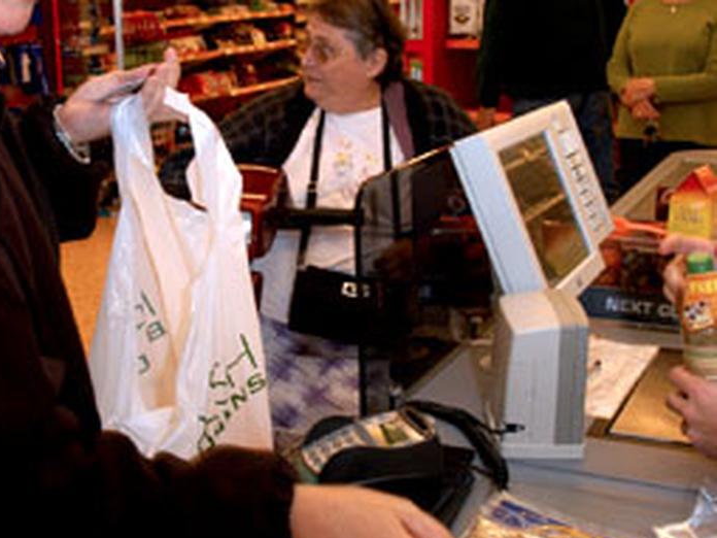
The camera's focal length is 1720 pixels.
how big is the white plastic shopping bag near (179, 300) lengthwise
Roughly 0.44 m
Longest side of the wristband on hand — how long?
Roughly 0.08 m
